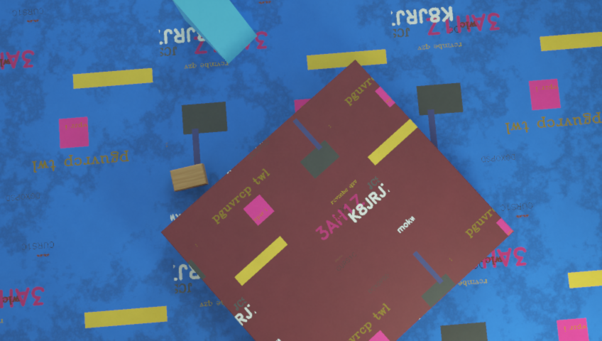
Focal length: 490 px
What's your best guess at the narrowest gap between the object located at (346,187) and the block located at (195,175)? Approx. 0.5 in.
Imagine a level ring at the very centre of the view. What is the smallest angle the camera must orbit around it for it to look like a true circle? Approx. 4 deg.
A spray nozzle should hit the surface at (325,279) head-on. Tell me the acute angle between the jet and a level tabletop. Approx. 90 deg.
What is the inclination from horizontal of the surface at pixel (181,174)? Approx. 0 deg.
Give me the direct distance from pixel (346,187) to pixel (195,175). Approx. 6.3 in.
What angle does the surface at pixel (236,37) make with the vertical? Approx. 48 deg.
